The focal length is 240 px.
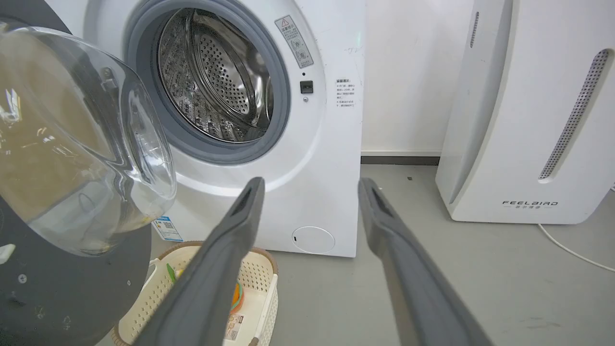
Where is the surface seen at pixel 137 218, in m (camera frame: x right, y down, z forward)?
(-0.195, 0.057, 0.271)

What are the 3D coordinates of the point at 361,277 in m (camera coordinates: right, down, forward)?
(0.146, 0.284, 0.619)

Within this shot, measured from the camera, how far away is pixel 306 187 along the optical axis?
52.0cm

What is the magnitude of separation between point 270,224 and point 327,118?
326 mm

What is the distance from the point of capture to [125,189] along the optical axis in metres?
0.250

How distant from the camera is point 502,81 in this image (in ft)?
1.581

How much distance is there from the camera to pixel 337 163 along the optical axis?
47.1cm

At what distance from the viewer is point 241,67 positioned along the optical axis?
77.9cm

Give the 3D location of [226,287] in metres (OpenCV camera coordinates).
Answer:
(-0.023, 0.035, 0.069)

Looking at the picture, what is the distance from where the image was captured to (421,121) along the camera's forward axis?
2.940 feet

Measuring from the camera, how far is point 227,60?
2.531ft

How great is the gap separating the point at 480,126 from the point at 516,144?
0.087m

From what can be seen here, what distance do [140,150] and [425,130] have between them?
3.048 feet

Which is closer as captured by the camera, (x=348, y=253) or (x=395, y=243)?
(x=395, y=243)

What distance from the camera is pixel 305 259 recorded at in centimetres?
67.8

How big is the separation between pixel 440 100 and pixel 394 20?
0.320 meters

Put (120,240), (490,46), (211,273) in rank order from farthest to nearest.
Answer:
(490,46)
(120,240)
(211,273)

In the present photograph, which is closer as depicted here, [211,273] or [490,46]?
[211,273]

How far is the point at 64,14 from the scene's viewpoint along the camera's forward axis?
0.404 m

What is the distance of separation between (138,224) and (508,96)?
69.5 cm

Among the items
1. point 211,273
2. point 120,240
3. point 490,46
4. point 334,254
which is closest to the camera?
point 211,273

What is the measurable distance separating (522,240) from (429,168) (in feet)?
1.316
